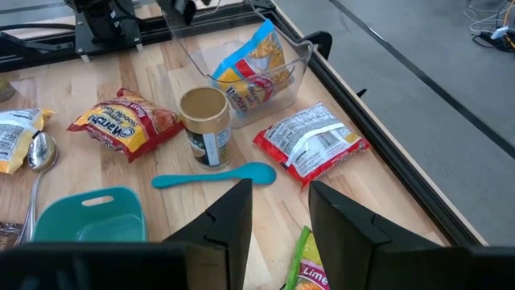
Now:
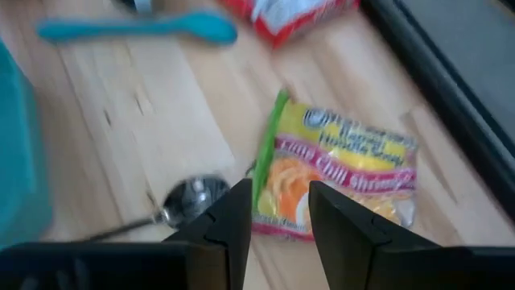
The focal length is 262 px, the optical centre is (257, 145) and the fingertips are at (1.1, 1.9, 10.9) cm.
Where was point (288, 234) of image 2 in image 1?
out of view
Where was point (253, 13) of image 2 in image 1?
[286, 162]
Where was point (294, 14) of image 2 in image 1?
[317, 164]
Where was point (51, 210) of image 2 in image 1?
out of view
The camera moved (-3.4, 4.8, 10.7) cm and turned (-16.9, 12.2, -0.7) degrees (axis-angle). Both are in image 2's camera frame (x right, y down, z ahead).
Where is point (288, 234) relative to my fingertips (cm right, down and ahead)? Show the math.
Same point in image 1: out of view, so can't triangulate
Depth by eye ~ 18.8 cm
Right of the camera = (x - centre x) * depth / focal length = (288 - 257) * 18.8 / 262 = 2.2 cm
Down from the camera = (y - centre y) * depth / focal length = (234 - 145) * 18.8 / 262 = 6.4 cm
From the fingertips = (right, down, depth) - fingertips = (2.2, 6.4, 18.8) - (1.1, 1.9, 10.9) = (1.1, 4.5, 7.9) cm
Is that point where the fingertips would close? no
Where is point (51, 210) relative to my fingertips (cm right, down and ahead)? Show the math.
Same point in image 1: out of view, so can't triangulate
Depth by eye ~ 18.0 cm
Right of the camera ~ -14.3 cm
Down from the camera ~ 4.5 cm
From the fingertips = (right, down, depth) - fingertips = (-14.3, 4.5, 18.0) - (1.1, 1.9, 10.9) = (-15.4, 2.6, 7.1) cm
Is that point where the fingertips would close? no
